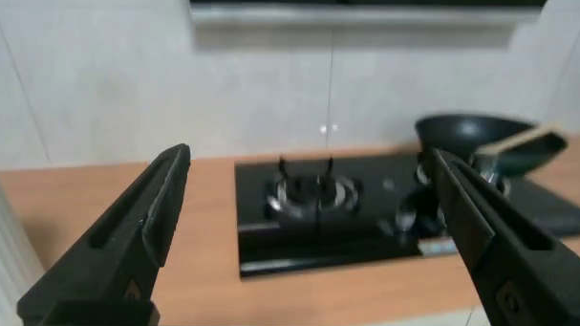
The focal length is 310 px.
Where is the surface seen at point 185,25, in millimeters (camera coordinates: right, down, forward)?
(-250, -331, 748)

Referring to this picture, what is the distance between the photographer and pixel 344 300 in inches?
17.65

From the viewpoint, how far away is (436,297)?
466 millimetres

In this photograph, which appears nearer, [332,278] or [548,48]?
[332,278]

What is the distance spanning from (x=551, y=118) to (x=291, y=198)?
40.34 inches

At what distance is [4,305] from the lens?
1.274 ft

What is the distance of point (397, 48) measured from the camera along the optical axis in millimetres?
875

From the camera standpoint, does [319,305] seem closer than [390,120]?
Yes

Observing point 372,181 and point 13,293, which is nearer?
point 13,293

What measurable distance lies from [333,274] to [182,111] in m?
0.585

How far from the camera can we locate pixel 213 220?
594 mm

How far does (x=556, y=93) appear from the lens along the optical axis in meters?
1.047

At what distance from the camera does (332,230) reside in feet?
1.909

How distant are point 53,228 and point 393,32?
905 millimetres

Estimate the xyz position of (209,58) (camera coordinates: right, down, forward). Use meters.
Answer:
(-0.203, -0.264, 0.791)

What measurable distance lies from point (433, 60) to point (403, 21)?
9.32 inches

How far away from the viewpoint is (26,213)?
59.9 centimetres
